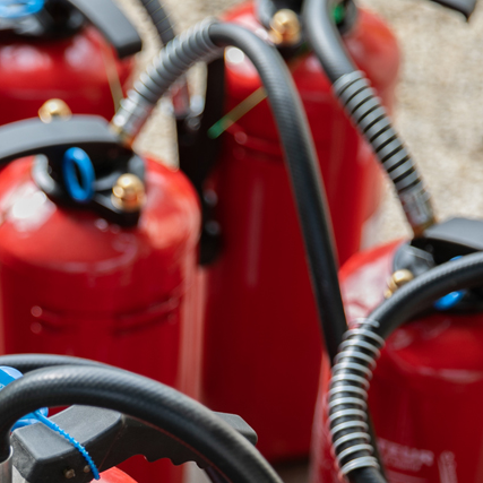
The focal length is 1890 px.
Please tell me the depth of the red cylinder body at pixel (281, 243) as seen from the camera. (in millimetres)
Its depth is about 1649 mm.
